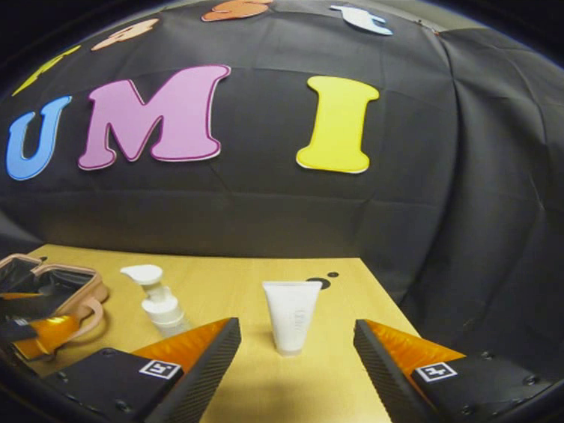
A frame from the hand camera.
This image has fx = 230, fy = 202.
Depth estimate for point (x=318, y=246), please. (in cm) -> 55.3 centimetres
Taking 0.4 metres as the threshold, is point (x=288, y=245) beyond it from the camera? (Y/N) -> Y
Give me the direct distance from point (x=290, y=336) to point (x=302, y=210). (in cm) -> 32.3 centimetres
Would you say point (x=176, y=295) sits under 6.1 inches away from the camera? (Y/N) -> N
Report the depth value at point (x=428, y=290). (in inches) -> 22.8 inches
